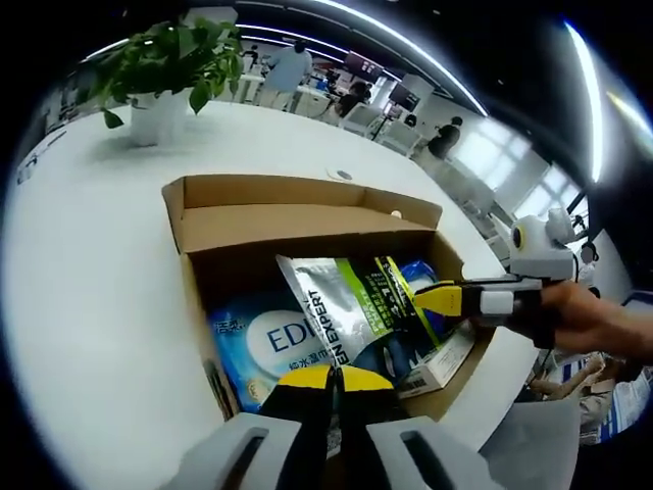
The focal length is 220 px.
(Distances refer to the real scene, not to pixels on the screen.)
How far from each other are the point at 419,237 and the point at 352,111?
245.2cm

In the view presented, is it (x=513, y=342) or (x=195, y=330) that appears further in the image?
(x=513, y=342)

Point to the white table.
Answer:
(93,296)

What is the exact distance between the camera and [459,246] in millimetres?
541

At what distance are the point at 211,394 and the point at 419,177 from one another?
3.413 feet

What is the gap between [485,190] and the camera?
8.263ft

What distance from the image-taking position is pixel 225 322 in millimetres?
144

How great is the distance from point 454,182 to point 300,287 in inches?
180.23

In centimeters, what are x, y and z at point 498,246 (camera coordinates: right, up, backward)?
(175.1, 20.8, -183.9)

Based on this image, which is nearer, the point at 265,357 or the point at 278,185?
the point at 265,357

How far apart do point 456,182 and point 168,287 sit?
15.146ft

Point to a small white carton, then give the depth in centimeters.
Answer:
[439, 368], 15.5 centimeters

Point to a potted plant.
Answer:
[162, 72]

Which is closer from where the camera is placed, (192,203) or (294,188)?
(192,203)

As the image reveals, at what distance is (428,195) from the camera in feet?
2.392

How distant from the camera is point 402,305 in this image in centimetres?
18.8

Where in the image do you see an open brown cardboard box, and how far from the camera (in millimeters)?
(305, 193), 289 millimeters

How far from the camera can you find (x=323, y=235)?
0.524ft

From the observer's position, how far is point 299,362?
0.150 metres

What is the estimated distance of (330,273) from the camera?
0.528ft

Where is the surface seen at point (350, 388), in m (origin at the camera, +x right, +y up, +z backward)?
(0.006, -0.053, -0.082)
